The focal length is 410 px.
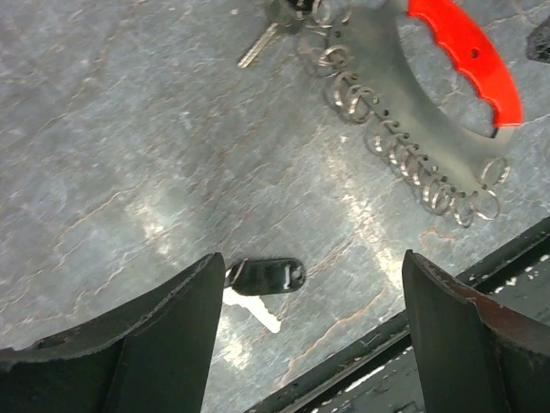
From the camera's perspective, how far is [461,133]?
10.36 inches

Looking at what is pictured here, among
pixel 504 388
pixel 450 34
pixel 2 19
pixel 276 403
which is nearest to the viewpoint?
pixel 504 388

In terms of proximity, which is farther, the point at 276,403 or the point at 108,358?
the point at 276,403

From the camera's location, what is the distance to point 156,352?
0.088 meters

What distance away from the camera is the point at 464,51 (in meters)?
0.253

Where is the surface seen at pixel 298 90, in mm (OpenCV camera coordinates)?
(15, -70, 248)

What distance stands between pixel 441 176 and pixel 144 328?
0.756ft

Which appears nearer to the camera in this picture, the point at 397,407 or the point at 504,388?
the point at 504,388

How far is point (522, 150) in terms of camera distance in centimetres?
27.3

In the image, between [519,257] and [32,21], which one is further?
[519,257]

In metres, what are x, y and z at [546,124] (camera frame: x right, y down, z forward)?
(0.193, -0.059, 0.272)

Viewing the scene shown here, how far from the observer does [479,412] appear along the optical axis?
7.6cm

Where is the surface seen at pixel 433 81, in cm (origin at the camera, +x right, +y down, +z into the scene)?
(10.3, -8.2, 25.8)

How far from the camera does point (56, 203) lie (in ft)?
0.787

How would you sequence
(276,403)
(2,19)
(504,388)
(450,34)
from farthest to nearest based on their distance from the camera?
(276,403) → (450,34) → (2,19) → (504,388)

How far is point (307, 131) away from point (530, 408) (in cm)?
21.0

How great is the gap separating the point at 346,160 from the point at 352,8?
3.61 inches

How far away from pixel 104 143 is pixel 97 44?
2.07 inches

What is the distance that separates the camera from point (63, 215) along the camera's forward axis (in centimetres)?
24.1

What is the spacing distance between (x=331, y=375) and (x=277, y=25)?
22.8 cm

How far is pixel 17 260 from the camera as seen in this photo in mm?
241

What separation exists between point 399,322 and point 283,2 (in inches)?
8.62

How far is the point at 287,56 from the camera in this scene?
0.245 m
